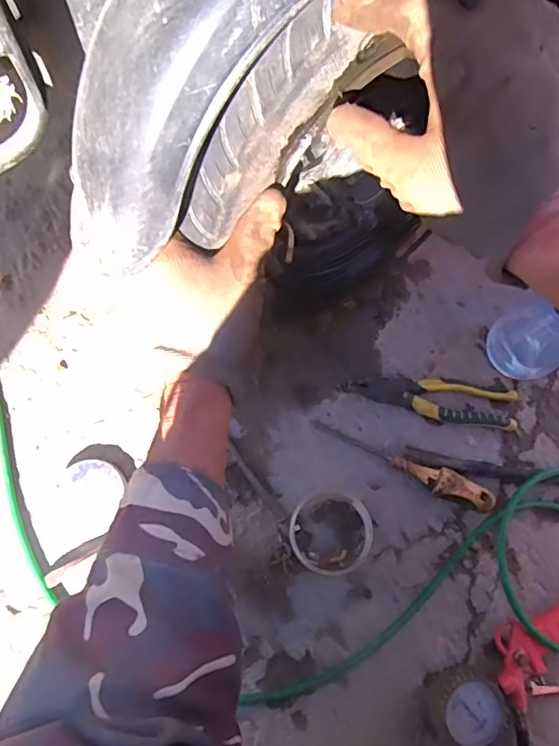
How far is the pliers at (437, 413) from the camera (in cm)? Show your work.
Edge pixels: (351, 391), (507, 413)
Physical span across the line of sight ≈ 18.8 cm
Span in pixels = √((507 − 351)² + (413 − 391)²) = 158 px
Focal length ≈ 540 px
Depth = focal length × physical span ÷ span in pixels = 540 × 18.8 ÷ 158 = 64.3 cm
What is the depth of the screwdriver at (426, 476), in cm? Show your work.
Edge pixels: (316, 427), (496, 502)
Physical span across the line of sight ≈ 22.2 cm
Span in pixels = √((496 − 316)² + (502 − 427)²) = 195 px
Depth = focal length × physical span ÷ span in pixels = 540 × 22.2 ÷ 195 = 61.5 cm
